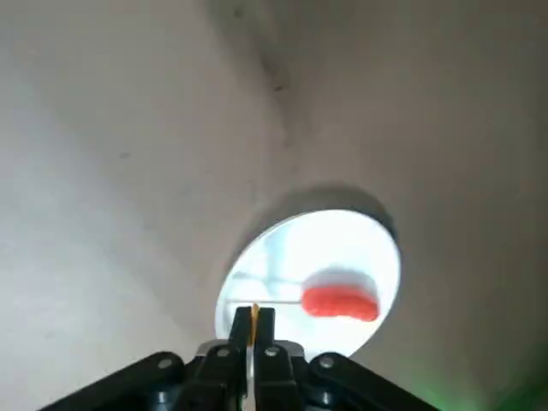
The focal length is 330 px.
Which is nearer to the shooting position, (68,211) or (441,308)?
(68,211)

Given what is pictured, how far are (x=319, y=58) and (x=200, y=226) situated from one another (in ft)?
0.513

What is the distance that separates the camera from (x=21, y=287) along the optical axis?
23.4cm

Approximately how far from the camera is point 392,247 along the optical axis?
31.5cm

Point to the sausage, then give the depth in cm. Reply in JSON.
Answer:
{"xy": [341, 301], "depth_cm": 30.7}

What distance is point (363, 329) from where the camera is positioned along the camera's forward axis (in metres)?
0.351

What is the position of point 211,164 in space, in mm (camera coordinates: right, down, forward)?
(-47, -31, 247)

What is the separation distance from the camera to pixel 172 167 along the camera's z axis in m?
0.239

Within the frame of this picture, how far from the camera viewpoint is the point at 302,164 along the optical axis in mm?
271

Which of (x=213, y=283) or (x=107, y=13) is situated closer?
(x=107, y=13)

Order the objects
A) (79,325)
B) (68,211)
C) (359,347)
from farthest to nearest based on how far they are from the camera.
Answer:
(359,347) > (79,325) > (68,211)

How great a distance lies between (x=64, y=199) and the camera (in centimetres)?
22.3

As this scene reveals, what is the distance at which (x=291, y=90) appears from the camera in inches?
9.70

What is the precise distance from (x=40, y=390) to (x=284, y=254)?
0.226m

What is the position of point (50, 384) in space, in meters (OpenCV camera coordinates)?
(-0.183, 0.145, 0.268)

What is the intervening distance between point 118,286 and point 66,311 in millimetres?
42

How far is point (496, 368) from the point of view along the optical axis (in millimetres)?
494

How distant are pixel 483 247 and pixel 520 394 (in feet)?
1.162
